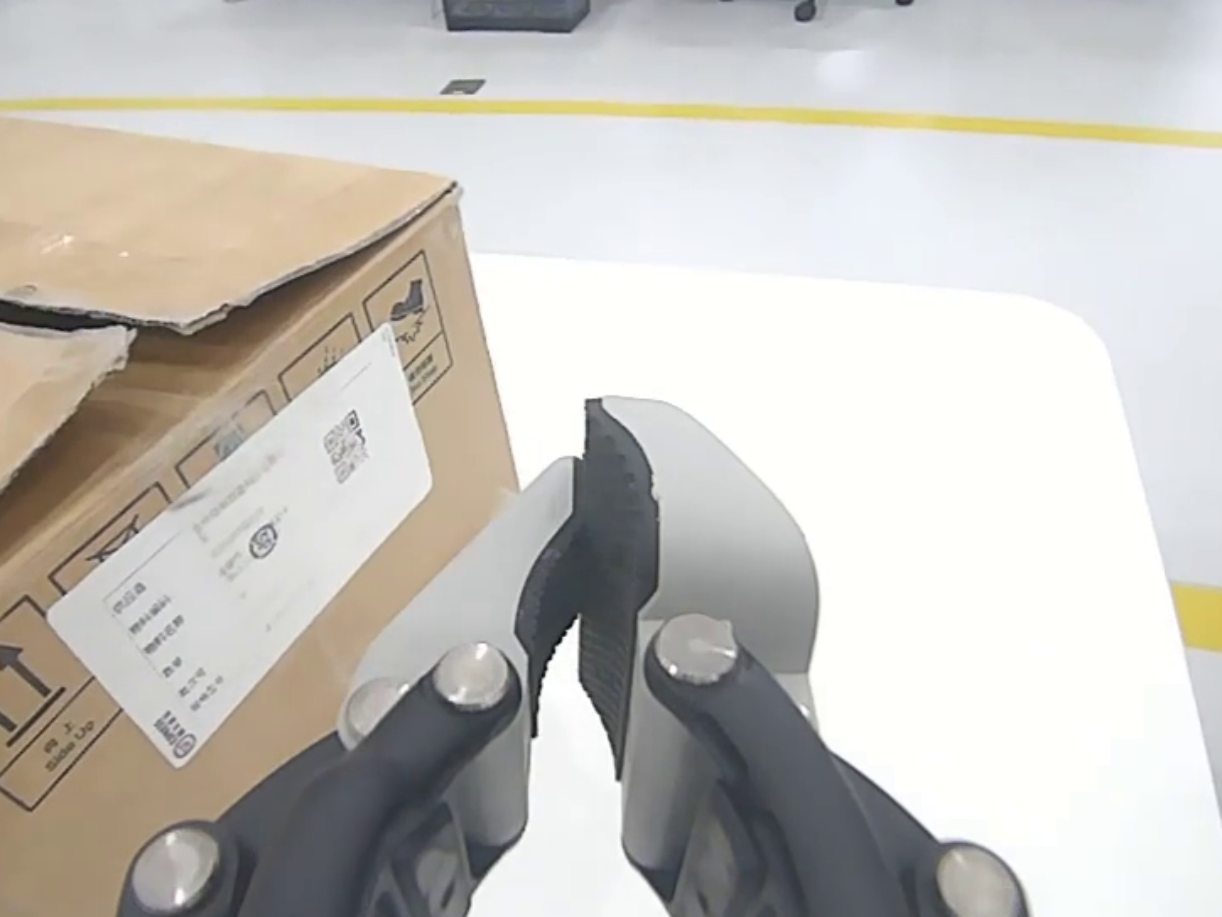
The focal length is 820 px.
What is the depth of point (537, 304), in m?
0.505
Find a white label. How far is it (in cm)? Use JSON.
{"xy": [243, 553], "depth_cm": 22.9}
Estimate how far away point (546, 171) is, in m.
1.965
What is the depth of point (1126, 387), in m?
1.287
